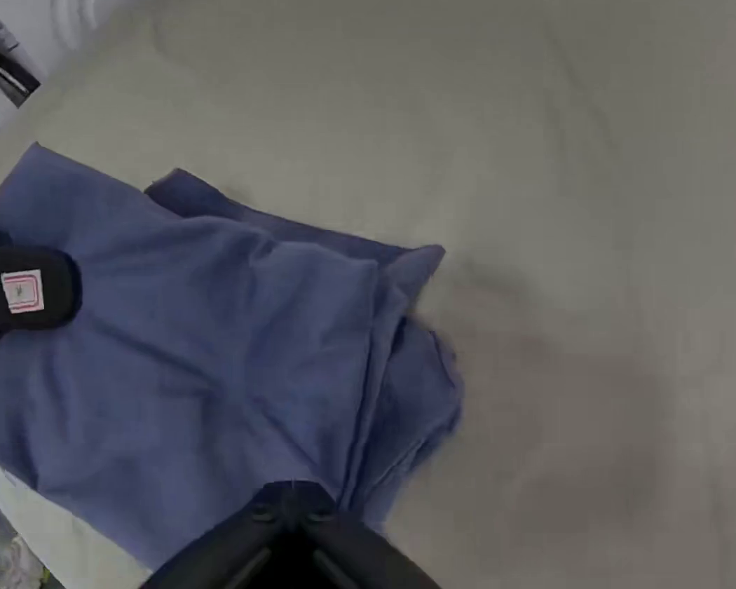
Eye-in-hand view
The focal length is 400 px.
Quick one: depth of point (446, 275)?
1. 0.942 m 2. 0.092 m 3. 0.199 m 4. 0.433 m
3
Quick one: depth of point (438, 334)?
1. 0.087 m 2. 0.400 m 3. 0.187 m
3
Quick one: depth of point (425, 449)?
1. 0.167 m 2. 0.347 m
1
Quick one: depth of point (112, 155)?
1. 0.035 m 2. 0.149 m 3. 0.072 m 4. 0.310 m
4
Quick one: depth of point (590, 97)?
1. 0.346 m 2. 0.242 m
2
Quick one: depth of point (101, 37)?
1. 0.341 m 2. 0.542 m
2
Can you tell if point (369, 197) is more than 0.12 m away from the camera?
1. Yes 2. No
1
